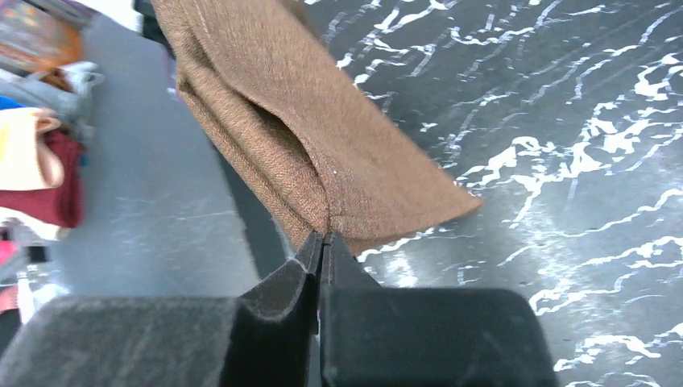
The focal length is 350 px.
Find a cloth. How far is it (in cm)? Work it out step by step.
Position in the image: (31, 169)
Opposite edges: (32, 108), (32, 189)
Apparent size = 189 - 108 = 81 px
Physical size ≈ 11.6 cm
Depth = focal length * physical size / apparent size = 350 * 11.6 / 81 = 50.1 cm
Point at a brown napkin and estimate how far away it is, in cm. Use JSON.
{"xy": [340, 175], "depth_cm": 17.8}
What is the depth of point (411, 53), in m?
0.396
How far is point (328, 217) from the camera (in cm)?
16.8
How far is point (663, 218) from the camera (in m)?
0.297
